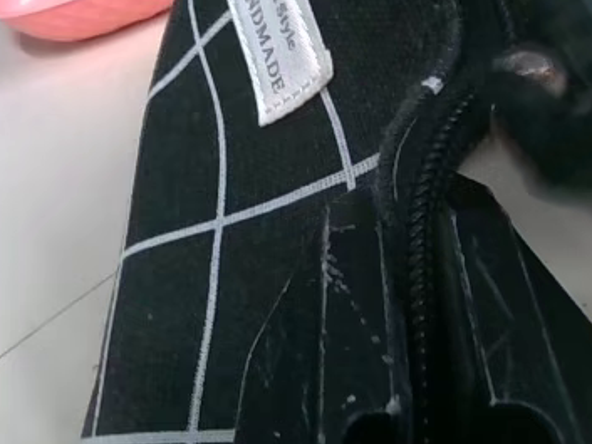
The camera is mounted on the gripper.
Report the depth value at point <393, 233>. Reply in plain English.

Roughly 74 mm from the viewpoint.

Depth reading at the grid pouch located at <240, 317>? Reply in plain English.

125 mm, roughly.

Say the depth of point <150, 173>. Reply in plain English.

Estimated at 167 mm.

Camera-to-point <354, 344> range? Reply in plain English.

Estimated at 64 mm.

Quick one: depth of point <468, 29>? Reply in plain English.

Roughly 91 mm.

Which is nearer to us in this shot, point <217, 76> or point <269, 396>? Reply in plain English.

Pretty sure it's point <269, 396>.

